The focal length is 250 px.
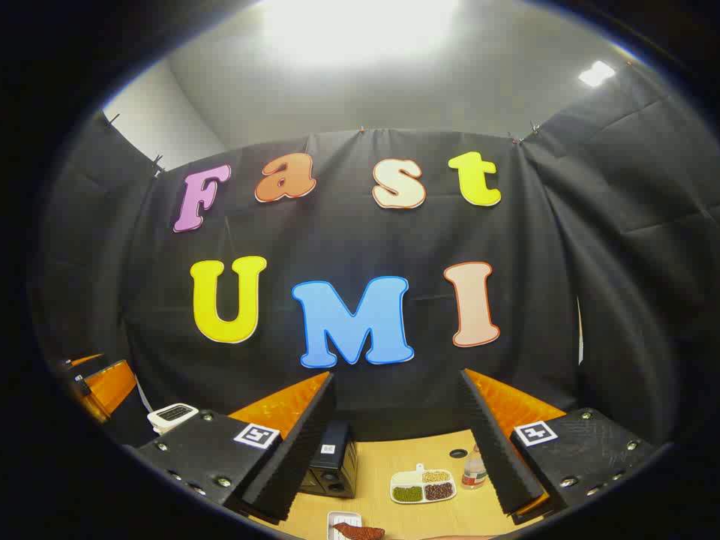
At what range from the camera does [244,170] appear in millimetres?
786

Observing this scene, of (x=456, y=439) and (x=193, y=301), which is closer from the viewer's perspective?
(x=456, y=439)

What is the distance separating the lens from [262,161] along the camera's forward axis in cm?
79.3

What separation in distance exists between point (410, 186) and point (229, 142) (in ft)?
7.376

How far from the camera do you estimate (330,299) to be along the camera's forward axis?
68.0 cm

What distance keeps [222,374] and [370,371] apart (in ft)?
1.677

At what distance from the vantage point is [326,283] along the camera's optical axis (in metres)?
0.690

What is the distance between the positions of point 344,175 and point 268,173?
0.937 feet

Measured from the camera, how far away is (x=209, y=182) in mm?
789

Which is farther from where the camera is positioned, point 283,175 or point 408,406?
point 283,175

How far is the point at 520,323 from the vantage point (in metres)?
0.615

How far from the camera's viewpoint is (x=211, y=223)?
74.2cm

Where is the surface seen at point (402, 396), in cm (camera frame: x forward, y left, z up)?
(61.4, -11.3, -42.4)

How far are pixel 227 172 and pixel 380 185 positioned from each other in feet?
2.024

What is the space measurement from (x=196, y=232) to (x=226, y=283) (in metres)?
0.269

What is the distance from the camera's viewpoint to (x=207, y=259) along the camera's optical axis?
71.6cm

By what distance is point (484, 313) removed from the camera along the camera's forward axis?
63.8cm

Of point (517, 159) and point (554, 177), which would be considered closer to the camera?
point (554, 177)

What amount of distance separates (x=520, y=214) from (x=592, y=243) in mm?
286

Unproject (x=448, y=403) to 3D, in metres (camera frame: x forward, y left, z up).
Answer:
(0.597, -0.256, -0.469)

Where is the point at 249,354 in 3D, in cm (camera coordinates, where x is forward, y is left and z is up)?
(66.2, 35.9, -29.4)
